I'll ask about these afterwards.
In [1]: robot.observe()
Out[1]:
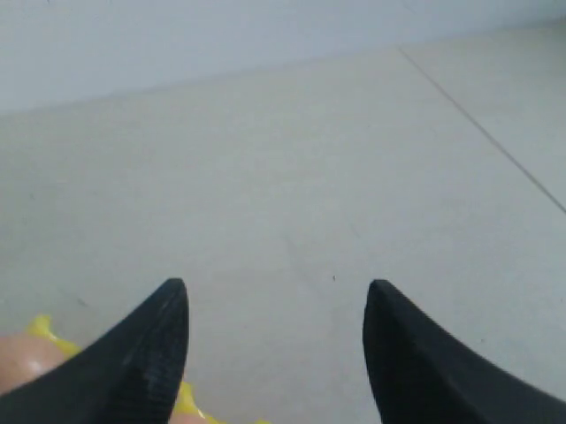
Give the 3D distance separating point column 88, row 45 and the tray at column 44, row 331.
The distance is about 288mm.
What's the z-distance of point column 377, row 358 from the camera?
It's about 108mm away.
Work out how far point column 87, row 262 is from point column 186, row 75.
Close to 243mm.
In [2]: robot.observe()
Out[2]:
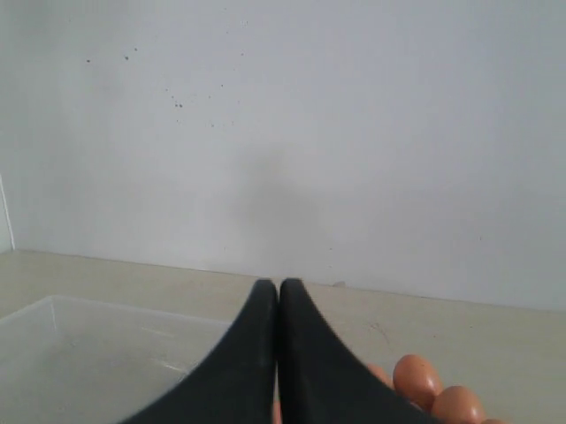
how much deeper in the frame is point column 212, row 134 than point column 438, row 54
Point column 212, row 134 is 167mm farther back.
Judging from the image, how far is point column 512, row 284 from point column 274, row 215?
~386mm
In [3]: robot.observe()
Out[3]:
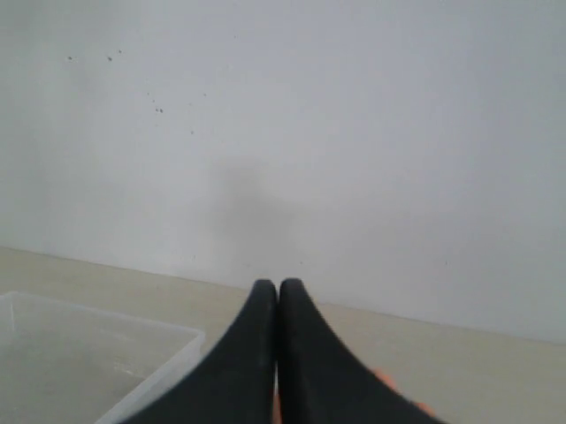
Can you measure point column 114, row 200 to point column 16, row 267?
~245mm
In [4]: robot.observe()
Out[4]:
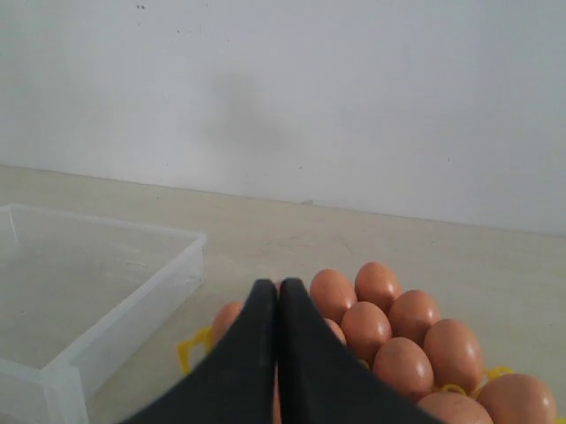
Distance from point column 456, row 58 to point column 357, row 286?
Estimated: 365mm.
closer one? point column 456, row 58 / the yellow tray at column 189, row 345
That's the yellow tray at column 189, row 345.
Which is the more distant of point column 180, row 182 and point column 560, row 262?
Point column 180, row 182 is the more distant one.
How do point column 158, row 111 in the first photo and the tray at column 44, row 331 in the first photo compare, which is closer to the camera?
The tray at column 44, row 331 in the first photo is closer to the camera.
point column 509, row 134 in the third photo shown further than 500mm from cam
Yes.
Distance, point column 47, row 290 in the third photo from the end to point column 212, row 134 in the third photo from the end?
~420mm
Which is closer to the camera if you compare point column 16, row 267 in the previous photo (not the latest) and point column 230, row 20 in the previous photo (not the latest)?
Point column 230, row 20 in the previous photo (not the latest).
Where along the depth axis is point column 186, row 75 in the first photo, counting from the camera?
It's 481mm away.
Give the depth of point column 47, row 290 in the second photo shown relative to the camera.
Roughly 812mm from the viewpoint.
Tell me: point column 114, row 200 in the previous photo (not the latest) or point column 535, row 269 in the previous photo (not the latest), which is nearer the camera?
Point column 535, row 269 in the previous photo (not the latest) is closest.
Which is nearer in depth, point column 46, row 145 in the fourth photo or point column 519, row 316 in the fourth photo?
Point column 519, row 316 in the fourth photo is nearer the lens.
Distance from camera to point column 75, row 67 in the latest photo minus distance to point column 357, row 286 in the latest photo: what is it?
388mm, approximately.
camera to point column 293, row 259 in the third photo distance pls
It's about 756mm away.
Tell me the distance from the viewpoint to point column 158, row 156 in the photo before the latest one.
It's 809mm away.
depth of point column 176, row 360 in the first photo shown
I'd say 104mm.
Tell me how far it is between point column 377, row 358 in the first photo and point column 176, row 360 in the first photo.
roughly 49mm
